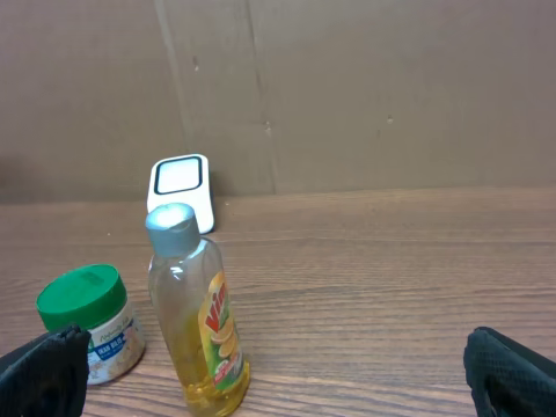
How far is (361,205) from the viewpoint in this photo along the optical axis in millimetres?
576

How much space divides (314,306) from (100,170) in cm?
54.4

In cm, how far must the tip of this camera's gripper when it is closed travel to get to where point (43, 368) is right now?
5.3

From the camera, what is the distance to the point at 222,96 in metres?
0.608

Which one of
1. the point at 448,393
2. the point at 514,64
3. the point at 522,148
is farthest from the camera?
the point at 522,148

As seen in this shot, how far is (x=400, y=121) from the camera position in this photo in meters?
0.562

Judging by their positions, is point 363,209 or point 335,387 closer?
point 335,387

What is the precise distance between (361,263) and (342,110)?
255mm

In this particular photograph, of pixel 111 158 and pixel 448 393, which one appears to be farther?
pixel 111 158

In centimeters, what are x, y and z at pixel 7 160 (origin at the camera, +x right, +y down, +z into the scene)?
(-55.4, -9.9, 77.5)

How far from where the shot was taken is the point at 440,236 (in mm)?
465

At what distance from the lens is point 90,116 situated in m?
0.683

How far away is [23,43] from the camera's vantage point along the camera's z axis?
2.129 feet

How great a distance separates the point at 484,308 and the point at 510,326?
0.027 metres

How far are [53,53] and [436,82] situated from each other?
2.052 ft

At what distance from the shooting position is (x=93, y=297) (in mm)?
304

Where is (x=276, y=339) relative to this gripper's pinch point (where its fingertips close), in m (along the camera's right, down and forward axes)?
(-0.003, 0.087, 0.253)

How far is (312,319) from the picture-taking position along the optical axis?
366 millimetres

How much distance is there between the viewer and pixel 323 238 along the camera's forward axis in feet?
1.643

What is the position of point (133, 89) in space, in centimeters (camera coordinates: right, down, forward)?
(-24.4, -20.1, 63.9)

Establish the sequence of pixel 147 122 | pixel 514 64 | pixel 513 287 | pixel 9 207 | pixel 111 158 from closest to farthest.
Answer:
1. pixel 513 287
2. pixel 514 64
3. pixel 147 122
4. pixel 111 158
5. pixel 9 207

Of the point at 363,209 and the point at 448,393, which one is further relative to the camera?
the point at 363,209

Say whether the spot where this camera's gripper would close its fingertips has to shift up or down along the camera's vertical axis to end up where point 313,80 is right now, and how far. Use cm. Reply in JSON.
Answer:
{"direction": "up", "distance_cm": 22.8}

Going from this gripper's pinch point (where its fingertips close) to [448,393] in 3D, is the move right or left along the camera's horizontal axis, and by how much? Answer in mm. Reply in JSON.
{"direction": "right", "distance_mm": 125}

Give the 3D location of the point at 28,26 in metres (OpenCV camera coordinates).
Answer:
(-0.418, -0.306, 0.632)

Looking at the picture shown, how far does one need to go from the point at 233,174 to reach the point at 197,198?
140 millimetres

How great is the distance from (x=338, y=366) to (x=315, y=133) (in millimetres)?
384
